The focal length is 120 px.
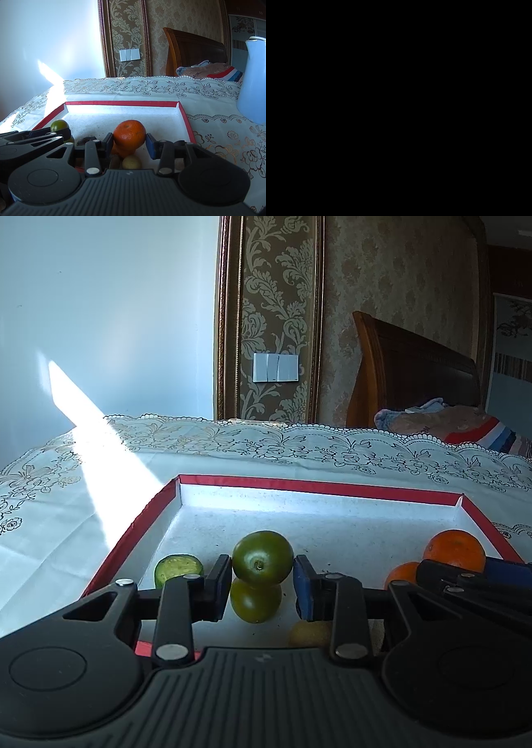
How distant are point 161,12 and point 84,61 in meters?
0.89

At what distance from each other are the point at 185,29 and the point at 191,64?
18.09 inches

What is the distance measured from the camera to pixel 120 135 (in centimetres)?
12.9

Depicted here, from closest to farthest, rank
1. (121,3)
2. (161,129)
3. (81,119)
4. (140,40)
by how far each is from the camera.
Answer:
1. (161,129)
2. (81,119)
3. (121,3)
4. (140,40)

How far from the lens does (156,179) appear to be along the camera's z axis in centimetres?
5.0

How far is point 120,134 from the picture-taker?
130 millimetres

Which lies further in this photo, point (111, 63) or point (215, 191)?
point (111, 63)

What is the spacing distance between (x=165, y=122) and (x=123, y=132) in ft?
0.51

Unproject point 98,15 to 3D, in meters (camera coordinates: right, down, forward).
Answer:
(-0.216, -0.625, 0.685)

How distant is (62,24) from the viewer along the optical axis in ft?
2.09

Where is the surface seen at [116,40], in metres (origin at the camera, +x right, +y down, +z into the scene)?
(-0.094, -0.469, 0.812)

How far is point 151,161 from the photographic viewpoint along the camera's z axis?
0.17m

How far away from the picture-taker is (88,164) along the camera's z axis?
0.06 meters

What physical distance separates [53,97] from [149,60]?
823mm

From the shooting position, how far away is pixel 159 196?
0.04 meters

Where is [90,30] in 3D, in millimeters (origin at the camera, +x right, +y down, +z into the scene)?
(-278, -529, 735)

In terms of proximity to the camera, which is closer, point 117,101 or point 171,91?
point 117,101

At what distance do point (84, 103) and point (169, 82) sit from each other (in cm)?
35.8

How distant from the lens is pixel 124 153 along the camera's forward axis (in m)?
0.16

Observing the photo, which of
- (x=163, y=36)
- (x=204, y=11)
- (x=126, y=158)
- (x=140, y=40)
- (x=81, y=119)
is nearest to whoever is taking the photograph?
(x=126, y=158)

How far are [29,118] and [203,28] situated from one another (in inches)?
84.28

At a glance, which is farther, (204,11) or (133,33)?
(204,11)

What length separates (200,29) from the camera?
1.32 metres
